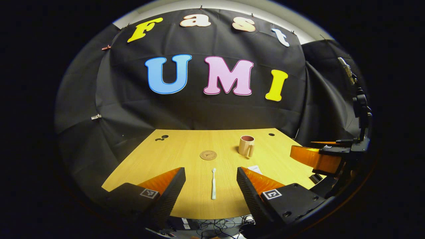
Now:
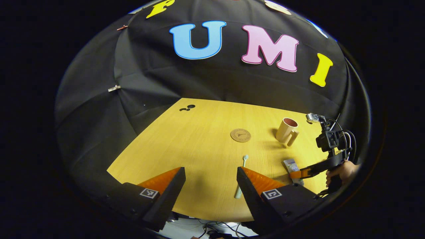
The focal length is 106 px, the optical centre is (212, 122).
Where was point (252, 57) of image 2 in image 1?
[212, 88]
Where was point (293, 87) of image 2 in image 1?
[250, 108]
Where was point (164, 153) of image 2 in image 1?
[148, 174]
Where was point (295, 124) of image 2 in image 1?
[252, 139]
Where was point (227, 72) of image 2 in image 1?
[192, 104]
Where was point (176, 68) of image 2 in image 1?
[149, 102]
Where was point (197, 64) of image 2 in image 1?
[167, 98]
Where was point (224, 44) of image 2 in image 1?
[189, 78]
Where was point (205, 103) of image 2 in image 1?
[177, 132]
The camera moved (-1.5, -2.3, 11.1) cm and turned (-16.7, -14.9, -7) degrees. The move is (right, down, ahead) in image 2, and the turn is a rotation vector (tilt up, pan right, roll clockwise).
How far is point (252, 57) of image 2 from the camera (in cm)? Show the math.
In image 1: (212, 88)
Lens distortion: too large to triangulate
Estimated depth ~ 45.1 cm
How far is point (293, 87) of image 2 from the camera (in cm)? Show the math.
In image 1: (250, 108)
Lens distortion: too large to triangulate
Estimated depth ~ 51.1 cm
